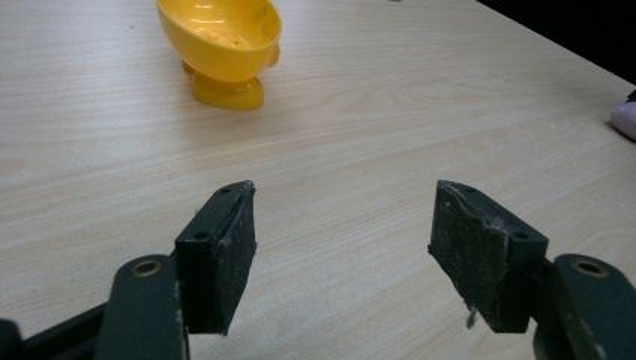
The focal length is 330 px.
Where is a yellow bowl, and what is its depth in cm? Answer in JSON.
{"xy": [221, 32], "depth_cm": 25.0}
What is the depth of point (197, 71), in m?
0.204
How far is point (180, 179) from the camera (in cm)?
17.5
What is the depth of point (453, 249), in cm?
8.9
